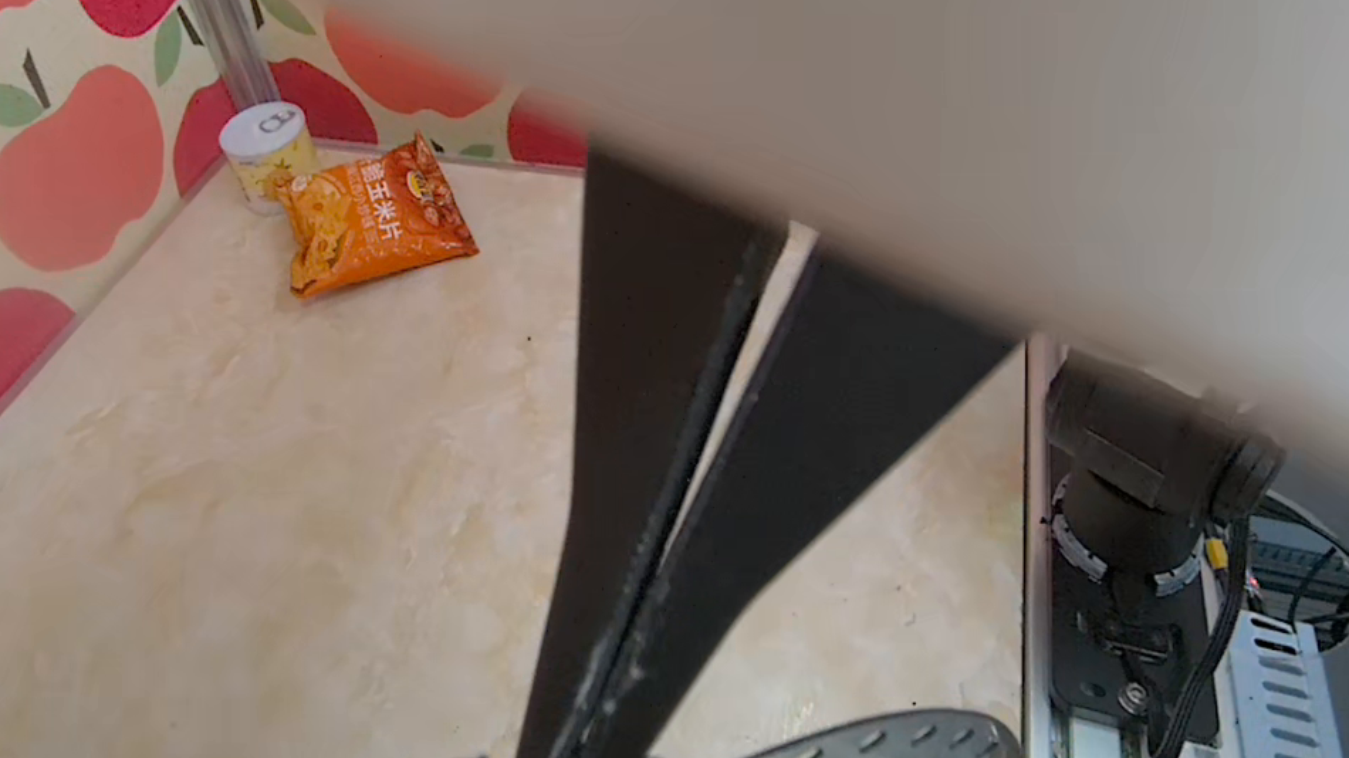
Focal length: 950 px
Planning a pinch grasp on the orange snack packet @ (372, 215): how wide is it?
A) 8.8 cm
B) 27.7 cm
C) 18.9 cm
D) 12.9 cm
D
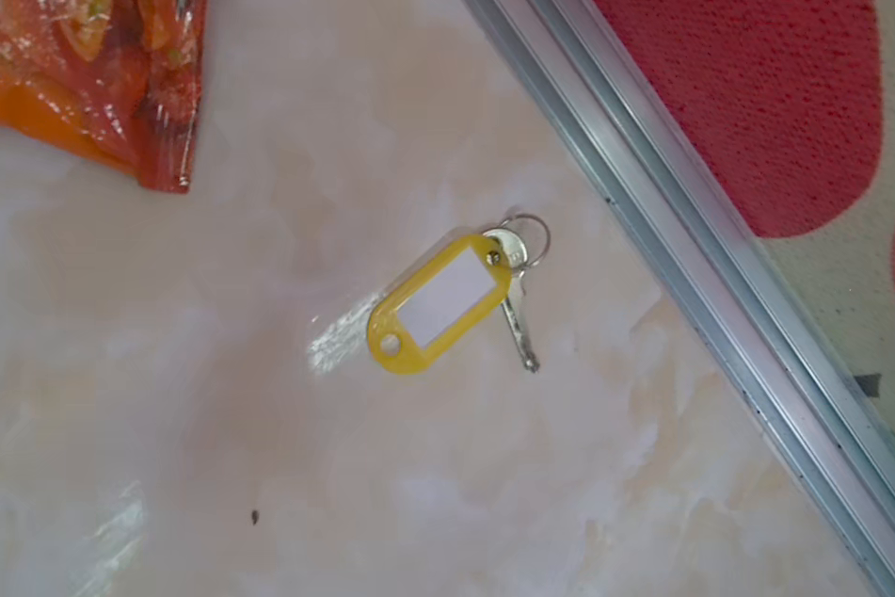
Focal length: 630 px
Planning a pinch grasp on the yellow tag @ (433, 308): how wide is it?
2.3 cm
